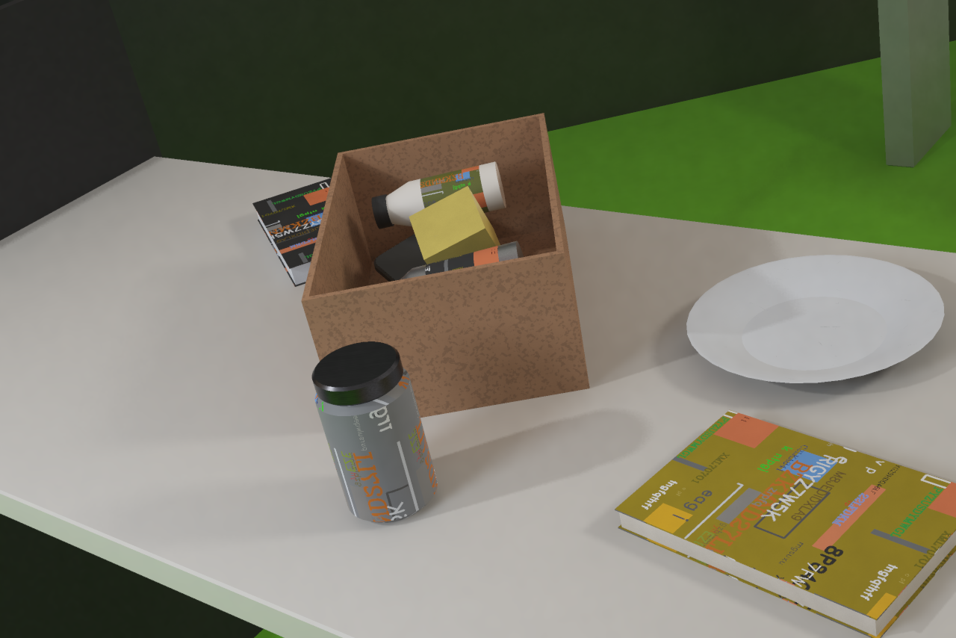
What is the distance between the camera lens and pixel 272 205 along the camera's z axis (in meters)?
1.41

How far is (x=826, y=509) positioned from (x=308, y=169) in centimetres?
294.1

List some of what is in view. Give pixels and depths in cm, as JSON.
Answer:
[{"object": "bottle", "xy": [437, 190], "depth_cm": 114.9}, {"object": "plate", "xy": [815, 319], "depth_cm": 101.3}]

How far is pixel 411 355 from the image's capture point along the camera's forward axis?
38.74 inches

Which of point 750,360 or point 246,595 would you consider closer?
point 246,595

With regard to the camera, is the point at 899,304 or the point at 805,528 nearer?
the point at 805,528

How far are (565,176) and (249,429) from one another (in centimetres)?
234.3

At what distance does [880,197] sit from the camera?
2.85 metres

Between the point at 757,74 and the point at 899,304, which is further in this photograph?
the point at 757,74

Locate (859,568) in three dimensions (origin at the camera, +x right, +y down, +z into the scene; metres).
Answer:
(0.222, 0.145, 0.745)

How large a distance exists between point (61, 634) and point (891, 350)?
1.22 metres

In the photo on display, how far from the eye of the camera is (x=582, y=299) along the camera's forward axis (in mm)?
1126

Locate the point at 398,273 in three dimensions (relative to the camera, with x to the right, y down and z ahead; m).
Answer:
(-0.070, -0.040, 1.131)

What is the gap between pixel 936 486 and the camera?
2.601ft

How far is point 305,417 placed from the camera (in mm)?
1048

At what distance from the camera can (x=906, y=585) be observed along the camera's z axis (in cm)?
72.5

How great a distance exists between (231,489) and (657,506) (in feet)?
1.11

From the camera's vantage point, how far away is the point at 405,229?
4.122 feet
